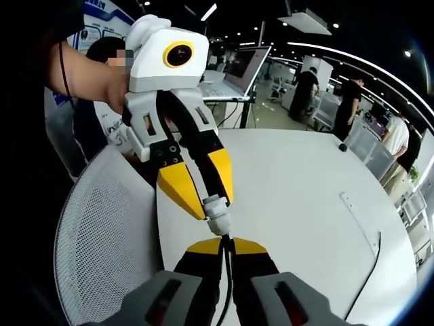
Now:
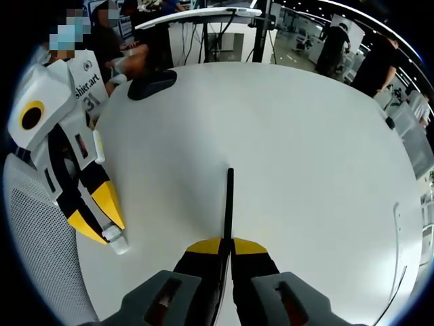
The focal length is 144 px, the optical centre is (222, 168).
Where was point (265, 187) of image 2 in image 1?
[253, 183]
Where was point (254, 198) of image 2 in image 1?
[250, 187]
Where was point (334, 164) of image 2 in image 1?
[284, 175]
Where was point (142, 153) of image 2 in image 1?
hidden
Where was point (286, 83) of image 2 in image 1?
[259, 140]
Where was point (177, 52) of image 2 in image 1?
hidden
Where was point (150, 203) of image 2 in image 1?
hidden
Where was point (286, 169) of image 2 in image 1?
[261, 178]
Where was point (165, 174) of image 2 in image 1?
hidden
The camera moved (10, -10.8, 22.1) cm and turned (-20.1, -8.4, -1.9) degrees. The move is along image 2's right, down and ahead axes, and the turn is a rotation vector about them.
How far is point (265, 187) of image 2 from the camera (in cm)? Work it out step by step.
In image 1: (253, 183)
Lens distortion: small
Corrected for the turn = (253, 183) rotated by (20.1, 8.4, 1.9) degrees = (278, 133)
Parallax in y = 133 − 187 = -54 px
Pixels from centre = 133 − 168 = -35 px
Depth = (focal length × move down − pixels from centre × move ahead) ÷ parallax = (144 × (-10.8) − (-35) × 22.1) ÷ (-54) = (-1555.2 − (-773.5)) ÷ (-54) = -781.7 ÷ (-54) = 14.5 cm
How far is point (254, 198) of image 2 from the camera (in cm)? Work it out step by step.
In image 1: (250, 187)
Lens distortion: small
Corrected for the turn = (250, 187) rotated by (20.1, 8.4, 1.9) degrees = (274, 137)
Parallax in y = 137 − 198 = -61 px
Pixels from centre = 137 − 168 = -31 px
Depth = (focal length × move down − pixels from centre × move ahead) ÷ parallax = (144 × (-10.8) − (-31) × 22.1) ÷ (-61) = (-1555.2 − (-685.1)) ÷ (-61) = -870.1 ÷ (-61) = 14.3 cm
